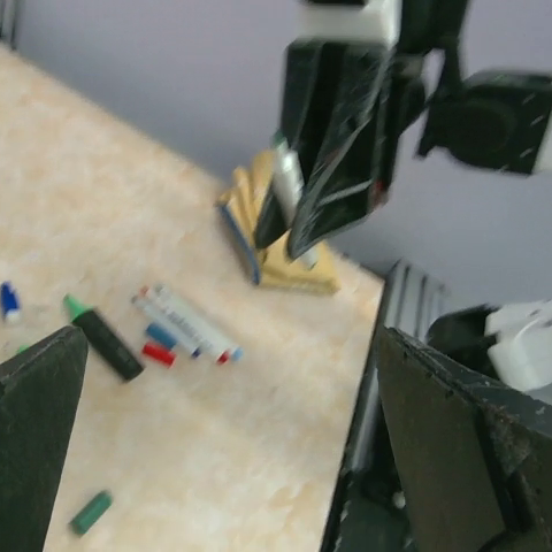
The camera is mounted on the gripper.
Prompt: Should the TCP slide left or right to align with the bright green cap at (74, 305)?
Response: left

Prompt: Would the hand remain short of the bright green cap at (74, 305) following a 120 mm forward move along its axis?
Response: yes

